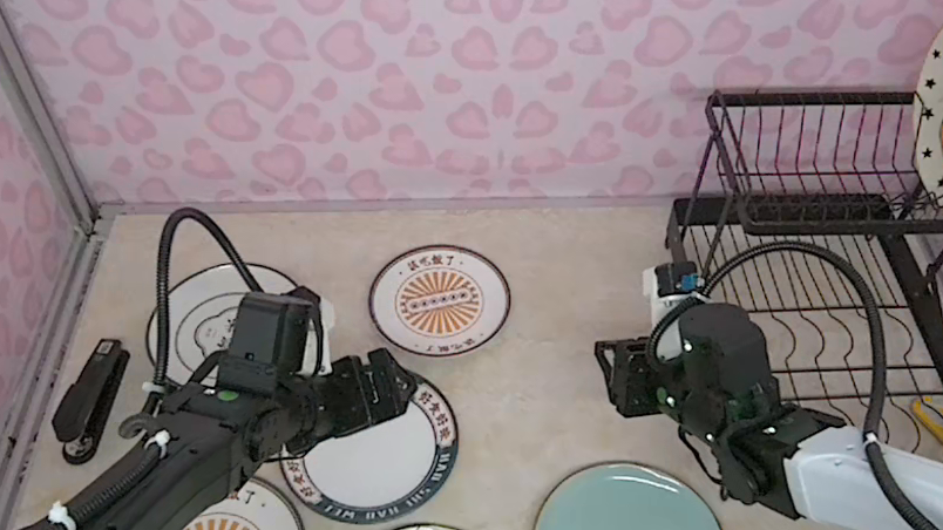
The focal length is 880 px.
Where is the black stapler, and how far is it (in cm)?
(107, 366), 103.8 cm
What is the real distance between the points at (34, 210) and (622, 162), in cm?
78.8
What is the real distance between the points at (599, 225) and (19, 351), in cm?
77.7
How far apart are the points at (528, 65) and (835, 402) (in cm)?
54.3
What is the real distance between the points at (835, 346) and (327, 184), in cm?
70.3
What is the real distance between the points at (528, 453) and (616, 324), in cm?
21.8
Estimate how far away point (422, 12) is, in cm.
103.9
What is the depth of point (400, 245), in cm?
118.1
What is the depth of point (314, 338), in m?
0.737
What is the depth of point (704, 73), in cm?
110.4
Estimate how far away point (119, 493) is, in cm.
53.3
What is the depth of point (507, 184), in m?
1.243
